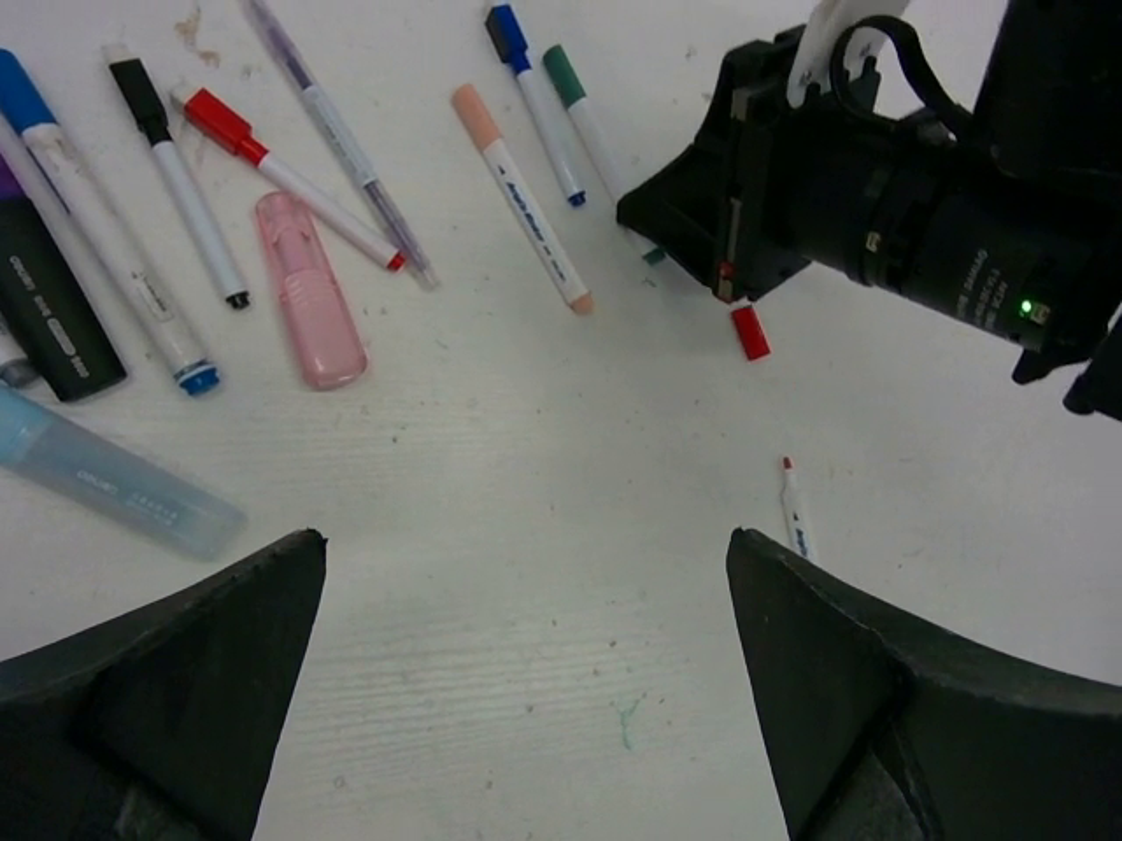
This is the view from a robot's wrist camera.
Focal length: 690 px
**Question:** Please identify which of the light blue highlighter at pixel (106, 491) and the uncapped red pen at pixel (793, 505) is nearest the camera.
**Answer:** light blue highlighter

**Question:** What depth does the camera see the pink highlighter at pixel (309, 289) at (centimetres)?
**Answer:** 29

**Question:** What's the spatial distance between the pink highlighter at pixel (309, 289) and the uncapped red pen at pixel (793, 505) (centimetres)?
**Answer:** 28

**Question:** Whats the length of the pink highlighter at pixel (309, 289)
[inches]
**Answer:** 3

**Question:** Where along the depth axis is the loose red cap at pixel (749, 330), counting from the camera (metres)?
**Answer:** 0.38

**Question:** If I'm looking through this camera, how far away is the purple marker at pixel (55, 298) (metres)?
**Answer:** 0.25

